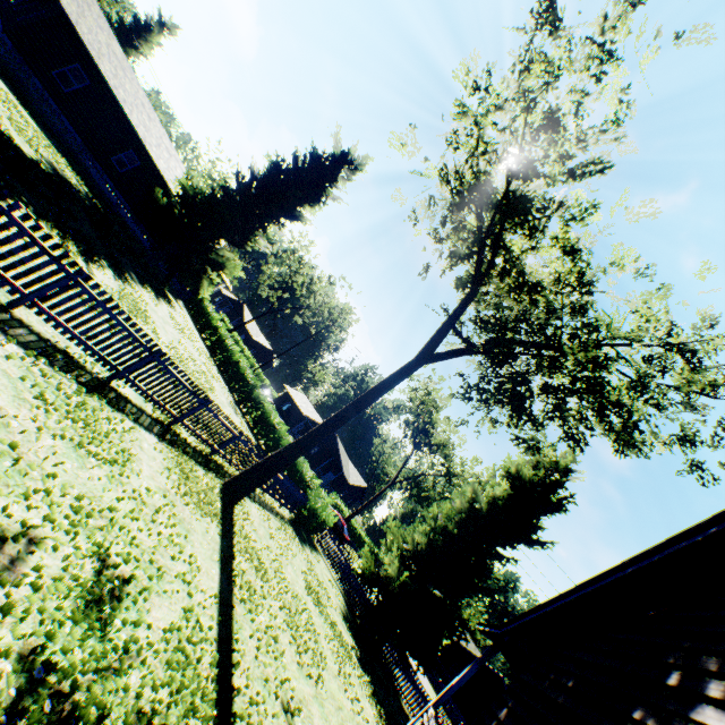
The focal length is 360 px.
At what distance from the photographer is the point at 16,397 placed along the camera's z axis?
530 centimetres

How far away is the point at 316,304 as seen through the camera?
6041 cm

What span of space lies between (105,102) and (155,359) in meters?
25.4

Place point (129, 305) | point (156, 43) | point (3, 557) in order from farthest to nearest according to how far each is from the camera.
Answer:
point (156, 43) → point (129, 305) → point (3, 557)

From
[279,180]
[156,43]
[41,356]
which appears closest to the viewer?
[41,356]

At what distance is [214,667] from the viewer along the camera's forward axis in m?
5.84

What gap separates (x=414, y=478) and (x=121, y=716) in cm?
3930

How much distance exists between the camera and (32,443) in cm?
504

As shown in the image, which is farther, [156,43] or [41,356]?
[156,43]

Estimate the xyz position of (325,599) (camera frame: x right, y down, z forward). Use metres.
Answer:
(-1.64, 10.56, 16.12)

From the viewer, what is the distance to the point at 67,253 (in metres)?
6.53

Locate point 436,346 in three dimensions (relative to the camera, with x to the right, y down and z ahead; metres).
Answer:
(2.94, -0.65, 14.38)

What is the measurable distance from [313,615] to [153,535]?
888 cm

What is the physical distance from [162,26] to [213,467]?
102 m

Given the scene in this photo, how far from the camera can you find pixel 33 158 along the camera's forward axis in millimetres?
14531

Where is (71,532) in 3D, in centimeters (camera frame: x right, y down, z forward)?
(-374, 219, 466)

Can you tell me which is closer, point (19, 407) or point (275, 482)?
point (19, 407)

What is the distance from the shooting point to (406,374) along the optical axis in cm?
1360

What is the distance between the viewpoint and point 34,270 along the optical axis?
6418 millimetres

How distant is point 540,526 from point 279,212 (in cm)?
2881

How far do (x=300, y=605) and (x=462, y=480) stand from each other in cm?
3452

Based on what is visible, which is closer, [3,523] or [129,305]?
[3,523]

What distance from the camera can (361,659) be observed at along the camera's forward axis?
50.3 feet
